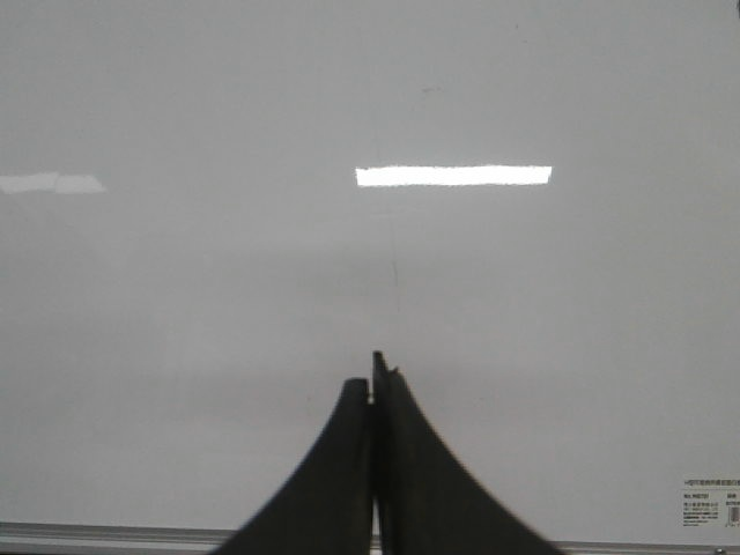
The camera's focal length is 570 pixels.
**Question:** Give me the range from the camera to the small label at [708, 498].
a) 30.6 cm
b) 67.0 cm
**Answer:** a) 30.6 cm

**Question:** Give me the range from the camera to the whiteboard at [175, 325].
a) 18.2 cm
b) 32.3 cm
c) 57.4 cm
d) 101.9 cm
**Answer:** b) 32.3 cm

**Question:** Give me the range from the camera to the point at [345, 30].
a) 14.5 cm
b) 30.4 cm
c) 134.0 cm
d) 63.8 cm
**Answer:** b) 30.4 cm

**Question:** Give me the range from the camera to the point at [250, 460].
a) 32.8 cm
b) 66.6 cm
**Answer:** a) 32.8 cm

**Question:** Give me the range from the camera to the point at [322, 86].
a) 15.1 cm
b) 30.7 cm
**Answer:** b) 30.7 cm

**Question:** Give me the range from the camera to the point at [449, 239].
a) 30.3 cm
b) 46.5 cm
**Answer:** a) 30.3 cm

